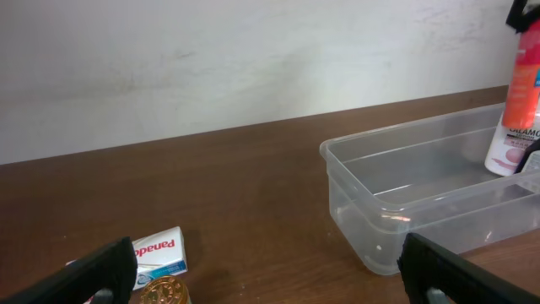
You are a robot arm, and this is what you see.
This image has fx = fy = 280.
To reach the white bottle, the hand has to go right.
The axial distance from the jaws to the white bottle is 260 mm.
